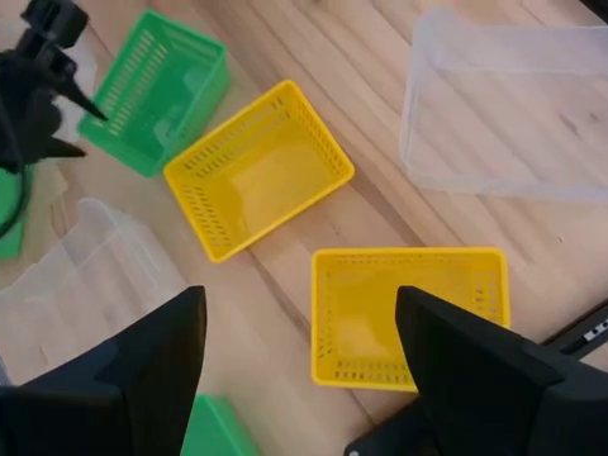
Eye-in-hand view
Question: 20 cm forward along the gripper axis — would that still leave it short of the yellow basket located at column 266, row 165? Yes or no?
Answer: yes

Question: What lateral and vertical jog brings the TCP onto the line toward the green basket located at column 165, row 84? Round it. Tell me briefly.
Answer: 13 cm left and 5 cm up.

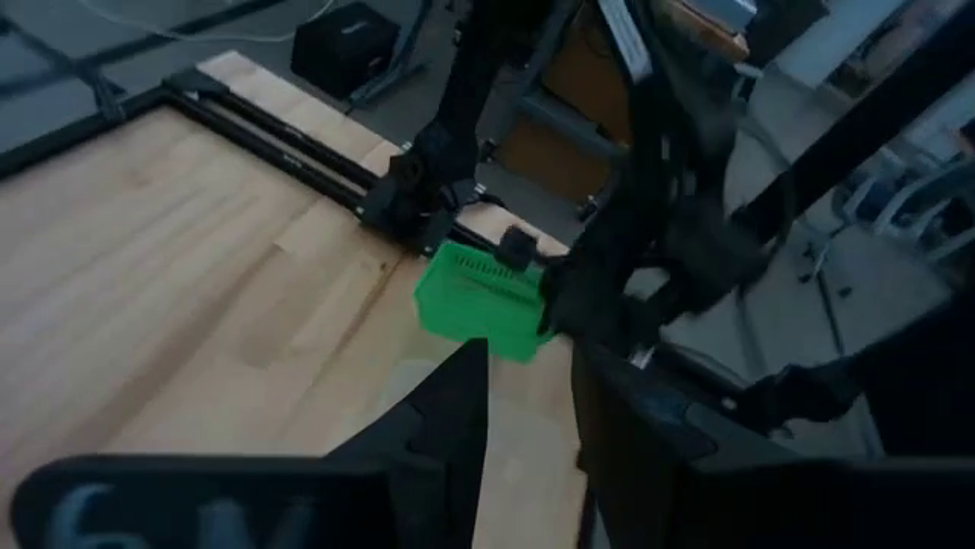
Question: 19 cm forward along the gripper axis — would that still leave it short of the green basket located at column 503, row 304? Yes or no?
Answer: yes

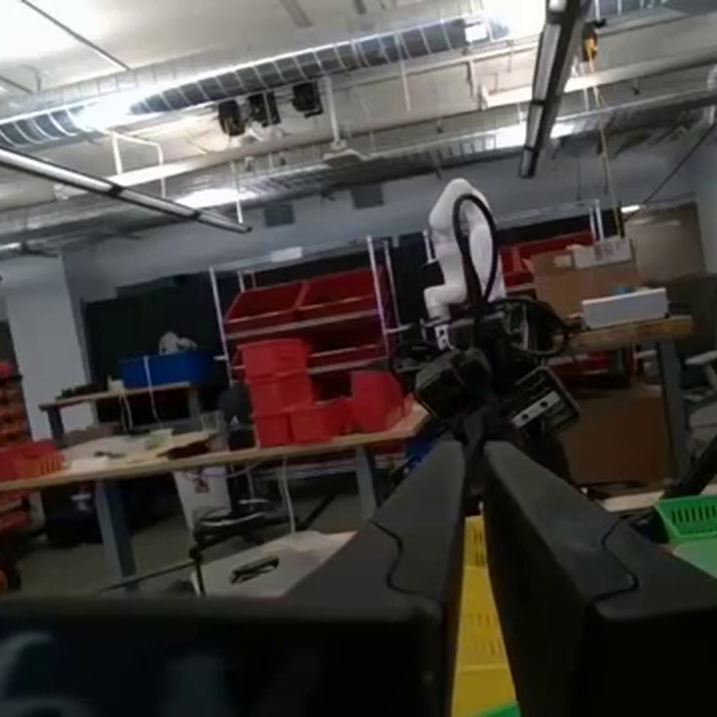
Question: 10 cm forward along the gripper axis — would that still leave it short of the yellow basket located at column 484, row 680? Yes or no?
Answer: yes

